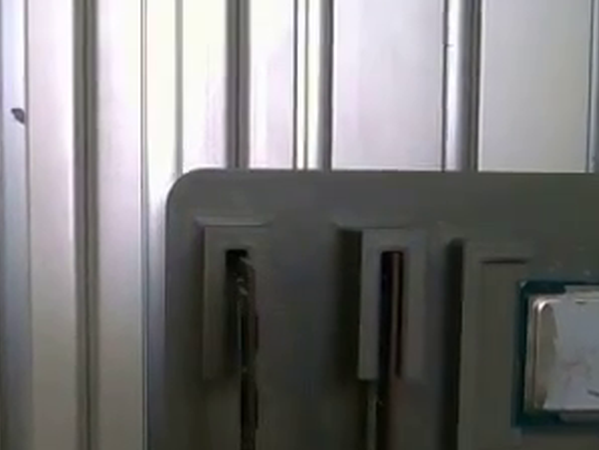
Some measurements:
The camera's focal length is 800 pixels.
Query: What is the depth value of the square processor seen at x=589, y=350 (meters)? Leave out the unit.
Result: 0.203
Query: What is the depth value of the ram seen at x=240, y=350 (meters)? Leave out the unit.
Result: 0.186
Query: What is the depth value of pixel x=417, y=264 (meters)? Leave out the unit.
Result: 0.186
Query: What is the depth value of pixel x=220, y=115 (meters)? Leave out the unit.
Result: 0.209
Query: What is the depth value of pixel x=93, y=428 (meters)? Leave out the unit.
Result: 0.205
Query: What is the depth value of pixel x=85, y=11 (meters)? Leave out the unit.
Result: 0.204
